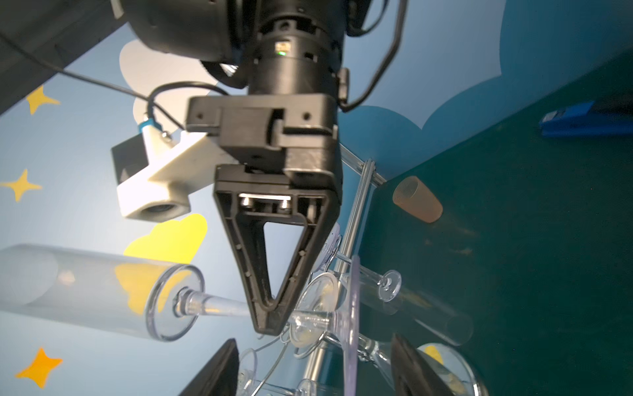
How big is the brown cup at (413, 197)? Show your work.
Actual size ≈ 12.9 cm
Edge pixels: (399, 184), (437, 219)
Apparent size = √((437 − 399)² + (219 − 184)²) = 52 px
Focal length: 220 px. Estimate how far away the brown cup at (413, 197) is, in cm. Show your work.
Depth = focal length × actual size ÷ apparent size = 220 × 12.9 ÷ 52 = 54.6 cm
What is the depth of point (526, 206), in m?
0.422
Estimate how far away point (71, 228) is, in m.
0.467
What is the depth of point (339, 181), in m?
0.096
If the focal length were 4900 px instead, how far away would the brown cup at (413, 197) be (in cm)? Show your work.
Depth = focal length × actual size ÷ apparent size = 4900 × 12.9 ÷ 52 = 1215.6 cm
